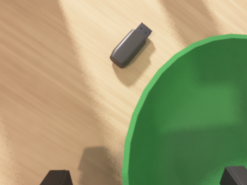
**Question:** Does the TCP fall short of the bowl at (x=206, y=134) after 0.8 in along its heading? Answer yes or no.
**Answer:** Yes.

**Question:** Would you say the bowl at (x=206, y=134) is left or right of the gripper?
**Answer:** Right.

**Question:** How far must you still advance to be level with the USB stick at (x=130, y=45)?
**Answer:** 0.073 m.

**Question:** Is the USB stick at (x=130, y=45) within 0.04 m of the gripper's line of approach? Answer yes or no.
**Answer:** No.

